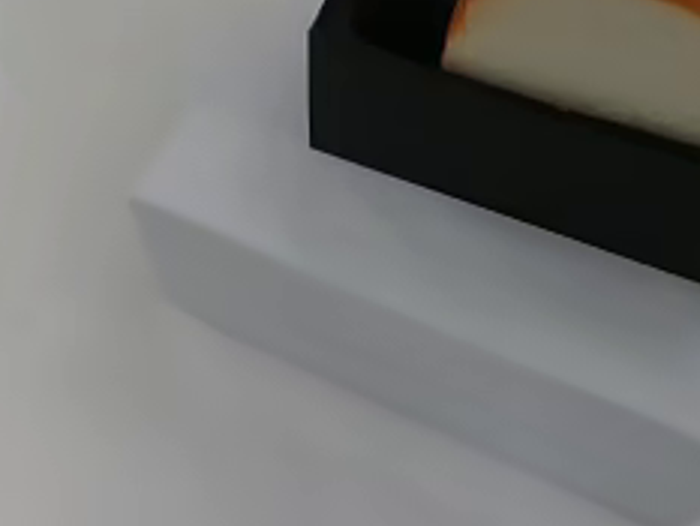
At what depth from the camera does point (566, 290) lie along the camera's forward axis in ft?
1.240

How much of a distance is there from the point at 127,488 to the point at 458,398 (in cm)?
16.3

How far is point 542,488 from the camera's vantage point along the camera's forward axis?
1.461 feet

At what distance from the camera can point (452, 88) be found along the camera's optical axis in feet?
1.101

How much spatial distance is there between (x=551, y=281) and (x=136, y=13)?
33.4cm

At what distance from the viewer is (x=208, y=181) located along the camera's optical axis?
1.288 feet

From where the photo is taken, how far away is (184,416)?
0.455 m

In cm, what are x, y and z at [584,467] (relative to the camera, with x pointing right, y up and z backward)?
(10.8, -9.4, -41.7)

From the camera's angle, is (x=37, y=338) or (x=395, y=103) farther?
(x=37, y=338)

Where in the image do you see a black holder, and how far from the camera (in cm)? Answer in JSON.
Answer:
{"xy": [557, 157], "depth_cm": 34.3}

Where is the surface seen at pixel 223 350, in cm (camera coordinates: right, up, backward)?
(-6.5, -4.5, -47.2)

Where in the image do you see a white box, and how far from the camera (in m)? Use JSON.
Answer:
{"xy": [467, 353], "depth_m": 0.374}

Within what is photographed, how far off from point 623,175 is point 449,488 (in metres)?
0.186

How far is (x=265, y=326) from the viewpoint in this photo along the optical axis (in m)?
0.442

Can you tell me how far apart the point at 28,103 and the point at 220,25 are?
12.4 cm

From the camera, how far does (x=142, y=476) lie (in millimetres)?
440

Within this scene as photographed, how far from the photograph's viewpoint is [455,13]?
0.323 meters

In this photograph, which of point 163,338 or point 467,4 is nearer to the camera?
point 467,4

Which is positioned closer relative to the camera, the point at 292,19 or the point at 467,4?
the point at 467,4
